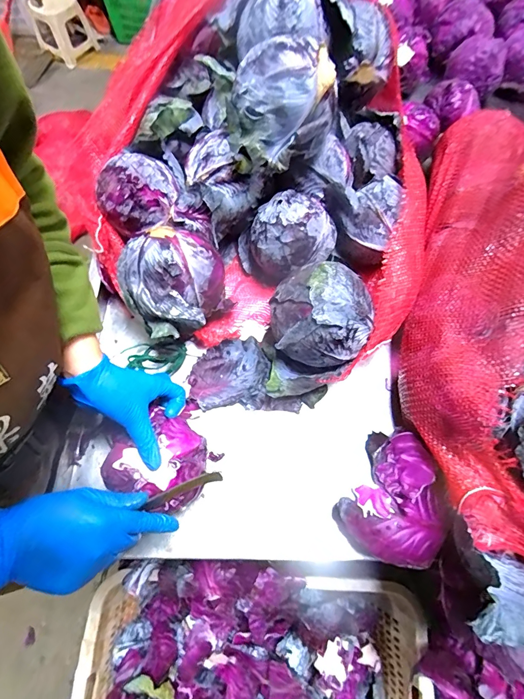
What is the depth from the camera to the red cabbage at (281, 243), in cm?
58.0
